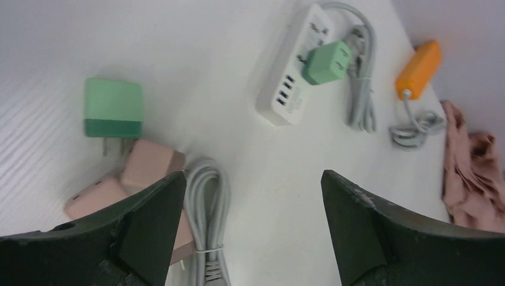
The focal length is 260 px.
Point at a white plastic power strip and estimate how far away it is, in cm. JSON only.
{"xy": [283, 98], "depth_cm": 29.7}
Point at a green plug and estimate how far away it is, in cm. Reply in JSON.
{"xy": [329, 59], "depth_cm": 28.3}
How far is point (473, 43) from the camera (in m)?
0.51
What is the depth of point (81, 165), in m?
0.21
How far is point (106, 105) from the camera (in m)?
0.20
